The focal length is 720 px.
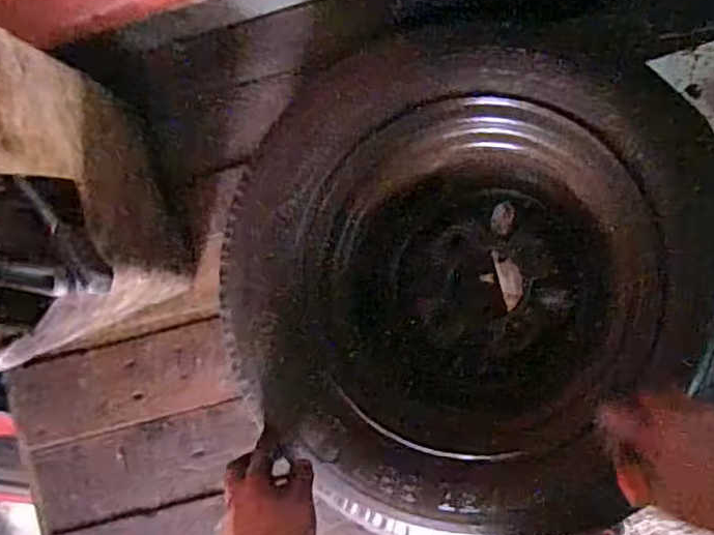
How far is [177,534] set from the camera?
0.872m

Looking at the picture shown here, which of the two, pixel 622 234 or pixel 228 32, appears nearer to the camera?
pixel 622 234

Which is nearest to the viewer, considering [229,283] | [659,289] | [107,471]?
[659,289]

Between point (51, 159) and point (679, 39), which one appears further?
point (679, 39)

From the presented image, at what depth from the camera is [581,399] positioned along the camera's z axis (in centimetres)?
64.4

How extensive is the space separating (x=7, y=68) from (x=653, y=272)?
569 millimetres

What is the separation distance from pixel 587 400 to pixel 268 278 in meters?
0.319

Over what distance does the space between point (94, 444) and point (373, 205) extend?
1.370 ft

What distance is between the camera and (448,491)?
0.641 m

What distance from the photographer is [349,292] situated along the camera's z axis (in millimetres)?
718

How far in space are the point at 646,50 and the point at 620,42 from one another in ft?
0.100

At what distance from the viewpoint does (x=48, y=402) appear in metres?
0.870

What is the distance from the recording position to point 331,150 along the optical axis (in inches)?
28.29

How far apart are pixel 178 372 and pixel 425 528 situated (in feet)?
1.164

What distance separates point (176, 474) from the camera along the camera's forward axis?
0.861 m

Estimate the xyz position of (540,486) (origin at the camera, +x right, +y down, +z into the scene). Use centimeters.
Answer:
(16.5, 19.8, 62.6)

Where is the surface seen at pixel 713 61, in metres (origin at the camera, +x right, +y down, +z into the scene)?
(0.384, -0.224, 0.735)

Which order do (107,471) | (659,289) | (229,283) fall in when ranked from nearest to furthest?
1. (659,289)
2. (229,283)
3. (107,471)

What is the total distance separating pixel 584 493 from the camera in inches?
23.85

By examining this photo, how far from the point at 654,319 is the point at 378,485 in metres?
0.289

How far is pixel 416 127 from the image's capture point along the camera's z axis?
2.396ft

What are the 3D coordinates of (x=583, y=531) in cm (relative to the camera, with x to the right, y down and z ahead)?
(20.0, 23.4, 60.6)

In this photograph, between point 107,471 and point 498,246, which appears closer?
point 498,246
